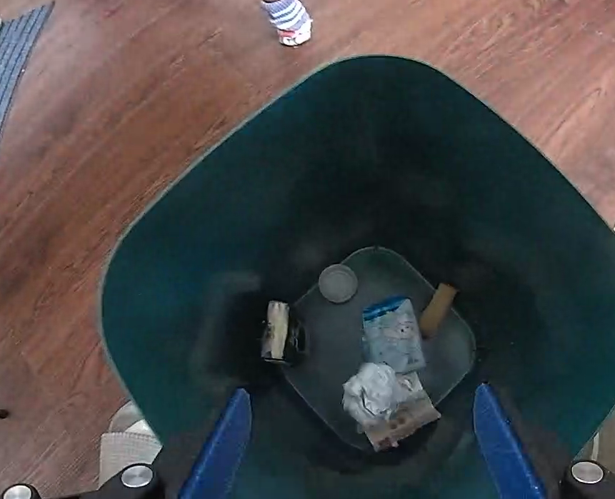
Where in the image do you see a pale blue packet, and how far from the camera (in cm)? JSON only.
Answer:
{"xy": [393, 333], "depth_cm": 42.4}

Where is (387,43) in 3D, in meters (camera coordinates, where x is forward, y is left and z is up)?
(0.560, -0.105, 0.290)

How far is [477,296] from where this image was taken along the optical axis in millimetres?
371

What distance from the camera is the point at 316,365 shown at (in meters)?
0.446

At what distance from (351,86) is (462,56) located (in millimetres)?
402

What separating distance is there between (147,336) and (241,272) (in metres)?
0.120

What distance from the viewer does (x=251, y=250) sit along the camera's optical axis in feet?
1.080

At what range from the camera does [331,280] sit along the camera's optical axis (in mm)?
462

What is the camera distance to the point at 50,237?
0.555 m

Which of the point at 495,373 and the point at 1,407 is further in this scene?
the point at 1,407

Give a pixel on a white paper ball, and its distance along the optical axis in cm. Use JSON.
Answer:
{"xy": [373, 390], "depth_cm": 39.6}

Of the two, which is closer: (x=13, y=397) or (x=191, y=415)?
(x=191, y=415)

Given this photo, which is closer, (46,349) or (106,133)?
(46,349)

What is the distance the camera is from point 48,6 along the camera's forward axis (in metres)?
0.738

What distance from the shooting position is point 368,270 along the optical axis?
466 mm

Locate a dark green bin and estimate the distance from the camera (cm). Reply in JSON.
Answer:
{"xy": [248, 235], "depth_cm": 30.7}

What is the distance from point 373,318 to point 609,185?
352 mm

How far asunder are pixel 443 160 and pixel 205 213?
0.490 ft

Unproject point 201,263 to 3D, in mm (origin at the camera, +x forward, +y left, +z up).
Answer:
(281, 69, -8)

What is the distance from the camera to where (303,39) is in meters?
0.573
